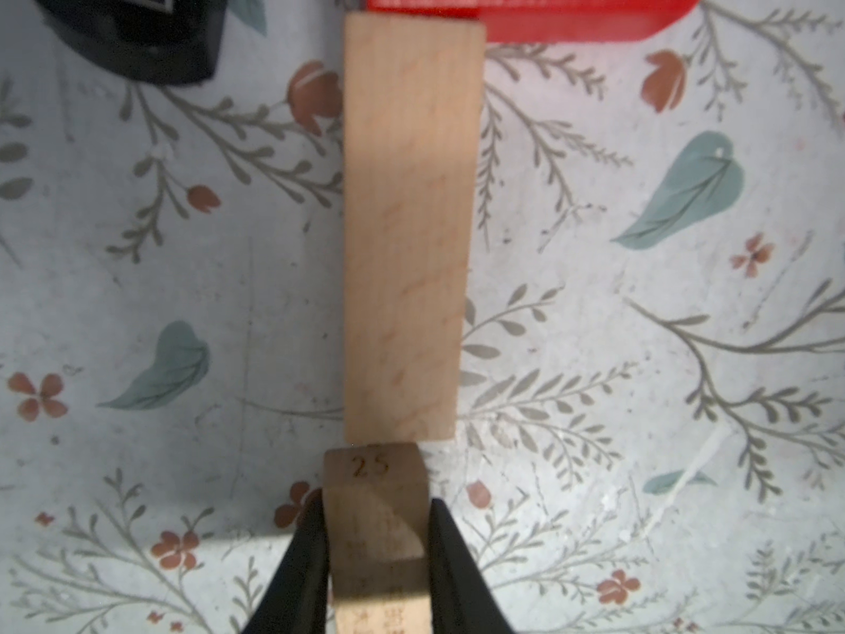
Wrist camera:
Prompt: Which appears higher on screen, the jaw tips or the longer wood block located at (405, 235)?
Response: The longer wood block located at (405, 235) is higher in the picture.

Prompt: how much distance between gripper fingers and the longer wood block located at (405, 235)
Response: About 2.8 in straight-line.

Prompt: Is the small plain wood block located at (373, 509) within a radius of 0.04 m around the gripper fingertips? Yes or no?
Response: yes

